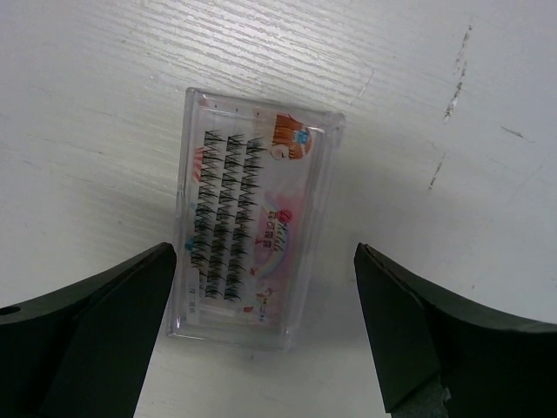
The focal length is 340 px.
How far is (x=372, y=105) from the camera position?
144mm

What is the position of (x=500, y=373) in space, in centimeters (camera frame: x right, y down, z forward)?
(3.6, 2.6, 5.5)

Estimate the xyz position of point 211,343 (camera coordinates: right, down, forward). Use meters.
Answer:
(-0.036, 0.069, 0.180)

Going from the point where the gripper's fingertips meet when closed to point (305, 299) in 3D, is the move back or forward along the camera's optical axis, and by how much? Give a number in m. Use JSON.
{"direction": "forward", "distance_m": 0.023}

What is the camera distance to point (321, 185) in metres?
0.15

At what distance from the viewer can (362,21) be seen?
134mm

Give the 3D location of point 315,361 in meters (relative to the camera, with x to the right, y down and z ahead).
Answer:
(0.020, 0.080, 0.185)

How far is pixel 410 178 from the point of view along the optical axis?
154 millimetres

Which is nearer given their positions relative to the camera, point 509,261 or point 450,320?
point 450,320

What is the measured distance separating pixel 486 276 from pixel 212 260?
0.449ft

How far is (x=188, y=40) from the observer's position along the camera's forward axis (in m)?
0.14

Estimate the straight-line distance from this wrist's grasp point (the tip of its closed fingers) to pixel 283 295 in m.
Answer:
0.03

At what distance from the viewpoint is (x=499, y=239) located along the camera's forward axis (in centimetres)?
16.4

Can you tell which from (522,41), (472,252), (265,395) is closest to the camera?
(522,41)

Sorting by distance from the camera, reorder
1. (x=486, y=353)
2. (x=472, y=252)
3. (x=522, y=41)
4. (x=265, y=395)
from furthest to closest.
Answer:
1. (x=265, y=395)
2. (x=472, y=252)
3. (x=522, y=41)
4. (x=486, y=353)

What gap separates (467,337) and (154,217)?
13.5 cm

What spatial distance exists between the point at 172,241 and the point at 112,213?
1.19 inches

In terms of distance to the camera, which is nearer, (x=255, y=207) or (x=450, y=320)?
(x=450, y=320)

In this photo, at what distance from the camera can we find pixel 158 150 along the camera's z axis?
0.489 ft

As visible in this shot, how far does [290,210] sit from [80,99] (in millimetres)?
102

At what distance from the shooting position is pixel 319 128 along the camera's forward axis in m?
0.15

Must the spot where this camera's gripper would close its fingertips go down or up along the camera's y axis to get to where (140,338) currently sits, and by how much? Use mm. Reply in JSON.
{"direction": "down", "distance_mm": 25}

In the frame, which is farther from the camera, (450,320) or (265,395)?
(265,395)

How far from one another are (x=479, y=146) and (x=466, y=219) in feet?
0.11

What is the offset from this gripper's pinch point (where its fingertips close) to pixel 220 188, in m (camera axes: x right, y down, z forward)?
(-0.020, -0.028, 0.005)

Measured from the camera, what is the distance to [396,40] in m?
0.14

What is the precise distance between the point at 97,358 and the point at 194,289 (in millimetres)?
83
